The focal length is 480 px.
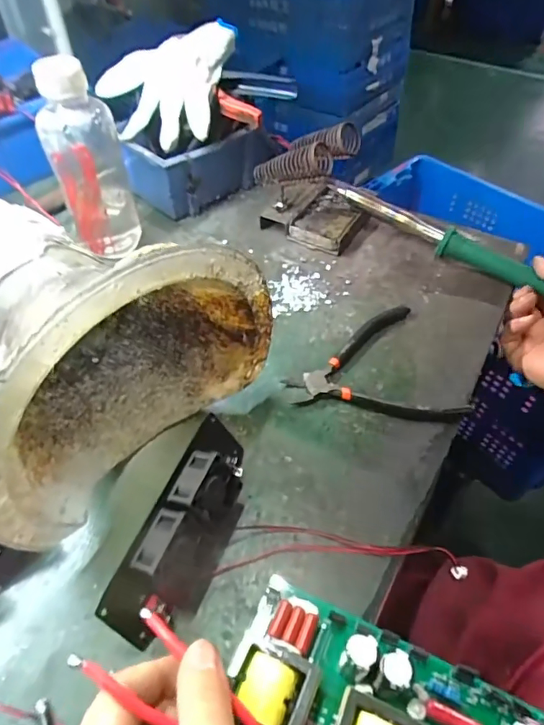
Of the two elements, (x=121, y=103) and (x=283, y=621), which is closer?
(x=283, y=621)

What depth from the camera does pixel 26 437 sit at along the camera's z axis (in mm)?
313

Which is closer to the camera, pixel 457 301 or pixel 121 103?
pixel 457 301

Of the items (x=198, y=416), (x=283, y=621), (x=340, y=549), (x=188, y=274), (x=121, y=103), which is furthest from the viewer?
(x=121, y=103)

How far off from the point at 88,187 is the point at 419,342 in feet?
1.162

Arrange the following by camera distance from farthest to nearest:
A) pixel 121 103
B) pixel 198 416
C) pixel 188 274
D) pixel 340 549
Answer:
pixel 121 103, pixel 198 416, pixel 340 549, pixel 188 274

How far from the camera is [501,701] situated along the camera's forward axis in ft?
0.878

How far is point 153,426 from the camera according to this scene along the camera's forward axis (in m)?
0.393

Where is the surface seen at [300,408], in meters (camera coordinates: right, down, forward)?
(0.024, 0.038, 0.401)

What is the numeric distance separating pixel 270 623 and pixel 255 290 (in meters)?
0.208

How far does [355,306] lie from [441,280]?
0.103m

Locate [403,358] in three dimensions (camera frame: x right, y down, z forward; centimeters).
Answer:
(12.0, -0.4, 44.0)

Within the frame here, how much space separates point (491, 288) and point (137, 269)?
40.6cm

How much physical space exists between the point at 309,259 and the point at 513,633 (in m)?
0.404

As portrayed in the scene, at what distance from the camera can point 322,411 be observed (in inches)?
15.80

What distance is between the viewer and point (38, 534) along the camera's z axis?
290mm

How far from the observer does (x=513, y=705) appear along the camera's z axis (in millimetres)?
266

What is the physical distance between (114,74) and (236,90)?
141mm

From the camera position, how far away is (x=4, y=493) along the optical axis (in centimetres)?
25.2

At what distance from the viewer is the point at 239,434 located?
38.8cm

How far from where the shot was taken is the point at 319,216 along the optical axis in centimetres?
55.6

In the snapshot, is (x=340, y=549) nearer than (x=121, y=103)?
Yes

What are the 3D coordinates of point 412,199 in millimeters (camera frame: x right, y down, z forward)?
(304, -352, 1042)
